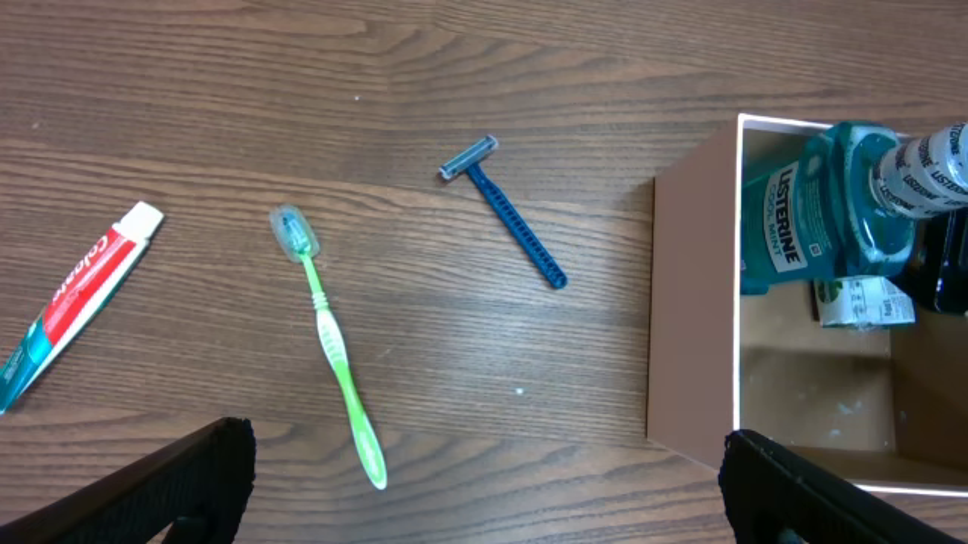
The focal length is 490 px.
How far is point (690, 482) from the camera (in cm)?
32.7
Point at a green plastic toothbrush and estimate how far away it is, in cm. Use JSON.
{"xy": [291, 225], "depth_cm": 30.4}
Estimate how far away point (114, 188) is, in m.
0.32
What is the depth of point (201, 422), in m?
0.30
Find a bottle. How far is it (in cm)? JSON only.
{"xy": [835, 209], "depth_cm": 22.4}
